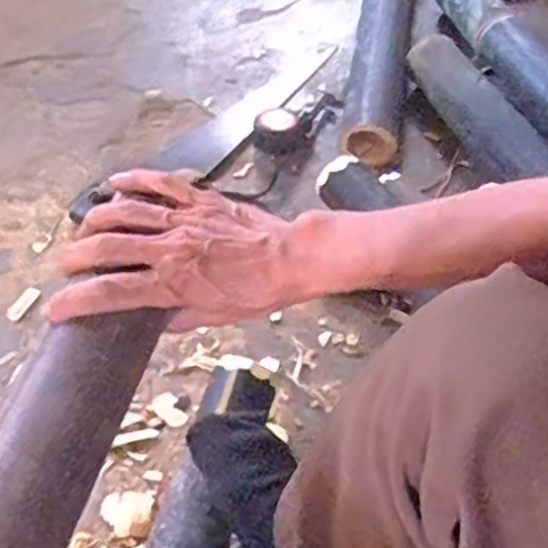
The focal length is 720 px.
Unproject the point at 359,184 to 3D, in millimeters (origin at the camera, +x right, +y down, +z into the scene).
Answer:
(105, -110, 868)

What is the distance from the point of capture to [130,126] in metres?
1.094

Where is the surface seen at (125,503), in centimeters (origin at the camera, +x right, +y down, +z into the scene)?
(-14.3, 22.2, 73.4)

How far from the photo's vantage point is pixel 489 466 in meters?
0.291

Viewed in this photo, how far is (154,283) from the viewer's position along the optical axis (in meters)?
0.446

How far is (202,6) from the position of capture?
1282 mm

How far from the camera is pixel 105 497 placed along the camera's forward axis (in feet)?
2.441

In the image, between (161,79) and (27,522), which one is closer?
(27,522)

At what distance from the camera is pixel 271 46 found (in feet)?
3.877

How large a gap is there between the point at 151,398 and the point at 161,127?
463mm

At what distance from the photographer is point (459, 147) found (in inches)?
40.07

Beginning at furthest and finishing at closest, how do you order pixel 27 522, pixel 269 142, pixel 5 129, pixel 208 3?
pixel 208 3, pixel 5 129, pixel 269 142, pixel 27 522

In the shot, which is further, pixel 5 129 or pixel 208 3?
pixel 208 3

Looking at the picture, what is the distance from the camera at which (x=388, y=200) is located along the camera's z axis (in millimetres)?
876

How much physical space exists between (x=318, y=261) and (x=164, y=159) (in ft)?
2.320

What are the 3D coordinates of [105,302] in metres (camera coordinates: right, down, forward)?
(-0.101, 0.017, 0.442)

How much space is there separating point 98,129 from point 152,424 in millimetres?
495

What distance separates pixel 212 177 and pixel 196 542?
52.2 cm

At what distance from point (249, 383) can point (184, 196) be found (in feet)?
0.894

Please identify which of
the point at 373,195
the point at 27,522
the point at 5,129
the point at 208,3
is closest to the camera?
the point at 27,522

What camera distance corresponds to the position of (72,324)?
44.3 centimetres

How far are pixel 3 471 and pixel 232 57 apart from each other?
91.9cm

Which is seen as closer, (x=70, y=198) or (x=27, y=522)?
(x=27, y=522)
